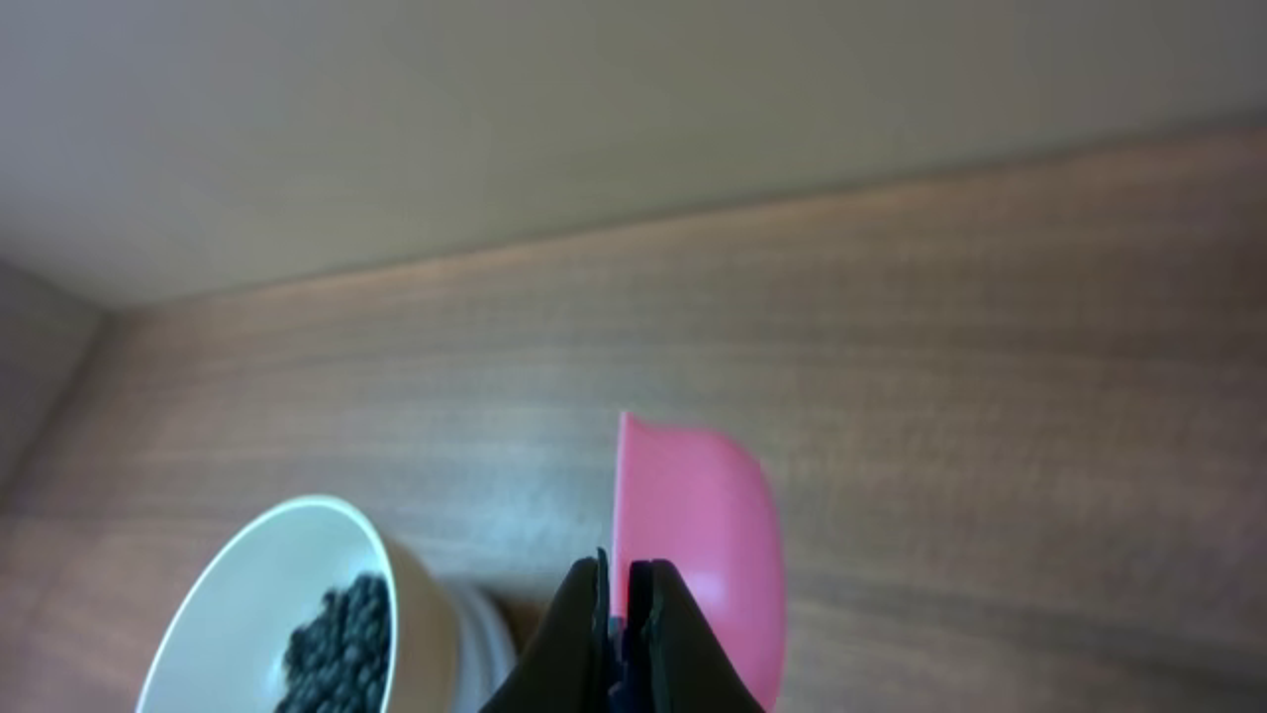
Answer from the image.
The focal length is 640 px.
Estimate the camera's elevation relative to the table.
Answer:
It's 12.0 inches up.
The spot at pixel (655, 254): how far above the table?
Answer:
It's 0.0 inches up.
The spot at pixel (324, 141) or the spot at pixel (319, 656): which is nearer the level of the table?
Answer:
It's the spot at pixel (319, 656).
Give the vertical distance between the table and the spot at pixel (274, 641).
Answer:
Its height is 2.2 inches.
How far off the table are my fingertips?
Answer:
I'd estimate 8.6 inches.
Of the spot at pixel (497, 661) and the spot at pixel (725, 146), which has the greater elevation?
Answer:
The spot at pixel (725, 146) is higher.
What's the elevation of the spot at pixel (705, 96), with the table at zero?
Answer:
Its height is 3.2 inches.
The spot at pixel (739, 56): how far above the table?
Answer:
It's 3.9 inches up.
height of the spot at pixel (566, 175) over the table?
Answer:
It's 2.0 inches up.
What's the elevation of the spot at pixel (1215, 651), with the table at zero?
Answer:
It's 0.0 inches up.
